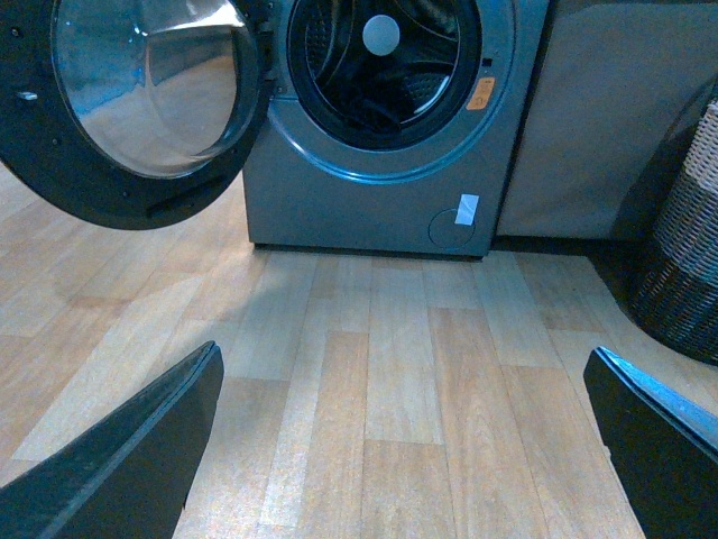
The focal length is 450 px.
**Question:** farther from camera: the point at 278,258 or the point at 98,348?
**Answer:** The point at 278,258

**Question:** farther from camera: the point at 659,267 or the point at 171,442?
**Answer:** The point at 659,267

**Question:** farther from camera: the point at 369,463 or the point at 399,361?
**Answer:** The point at 399,361

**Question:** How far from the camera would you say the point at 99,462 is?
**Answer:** 6.6cm

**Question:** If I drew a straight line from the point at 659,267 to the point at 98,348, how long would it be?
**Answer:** 115.2cm

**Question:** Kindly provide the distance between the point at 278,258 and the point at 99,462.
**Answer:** 108.9cm

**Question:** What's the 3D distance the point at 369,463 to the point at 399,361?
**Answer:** 23.6cm

